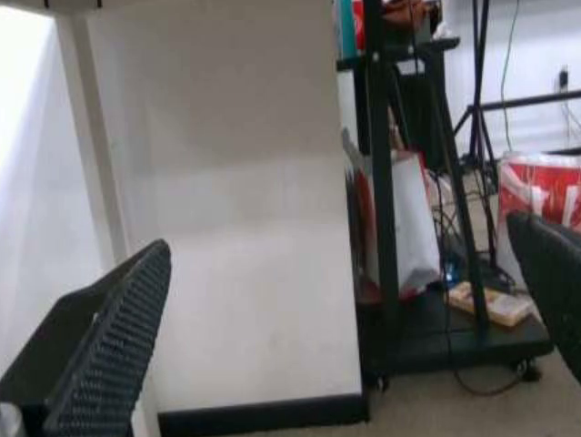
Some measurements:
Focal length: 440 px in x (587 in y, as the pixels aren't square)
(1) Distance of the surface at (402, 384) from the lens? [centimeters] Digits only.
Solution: 101.7
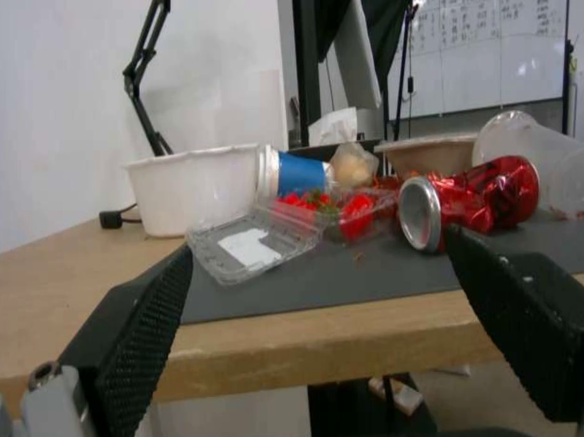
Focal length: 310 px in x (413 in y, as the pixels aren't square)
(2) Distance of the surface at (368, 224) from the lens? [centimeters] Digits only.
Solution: 31.5
